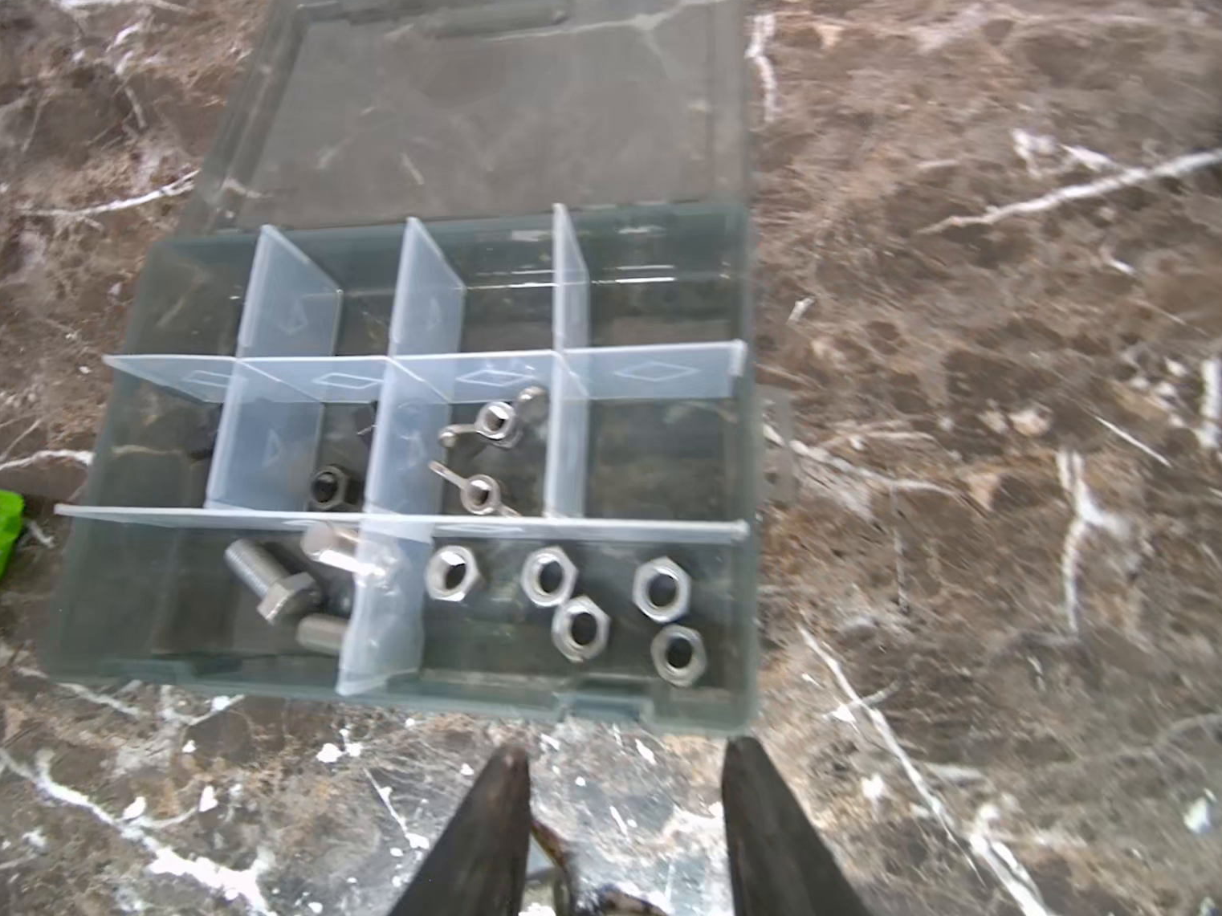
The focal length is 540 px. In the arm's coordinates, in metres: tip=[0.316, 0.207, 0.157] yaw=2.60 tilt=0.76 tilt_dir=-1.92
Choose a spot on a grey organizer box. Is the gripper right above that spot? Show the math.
Grey organizer box: at (448, 107)
Spot straight below the gripper: (679, 686)
Offset right in the picture ≈ -0.129 m
Offset up in the picture ≈ 0.305 m
Picture right, in the arm's axes = (cos(yaw), sin(yaw)) = (cos(2.60), sin(2.60)) = (-0.857, 0.516)
Picture up, in the arm's axes = (-sin(yaw), cos(yaw)) = (-0.516, -0.857)
Move = offset right * picture right + offset up * picture up = -0.129 * (-0.857, 0.516) + 0.305 * (-0.516, -0.857) = (-0.047, -0.328) m
Goal = tip + move = (0.316, 0.207) + (-0.047, -0.328) = (0.269, -0.121) m
Length of the move = sqrt((-0.047)^2 + (-0.328)^2) = 0.331 m
Lined up (within 0.02 m)? 0.331 >= 0.02, so no
